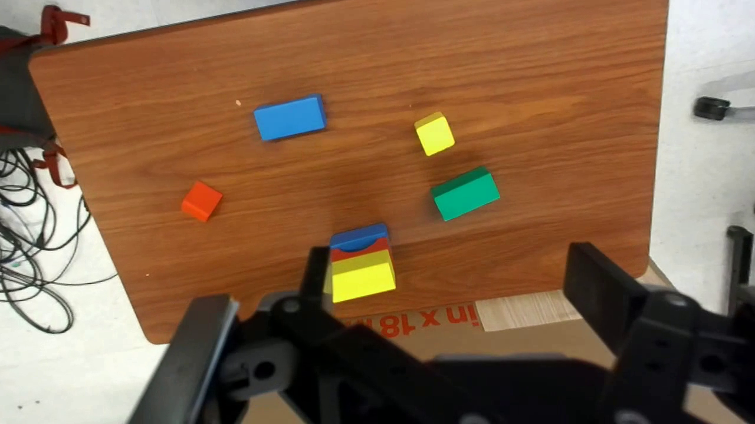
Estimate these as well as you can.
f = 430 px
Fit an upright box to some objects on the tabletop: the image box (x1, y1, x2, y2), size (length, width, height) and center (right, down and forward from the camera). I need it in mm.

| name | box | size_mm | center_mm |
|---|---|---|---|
| green block | [431, 167, 500, 221] | [59, 32, 29] | [87, -20, 437] |

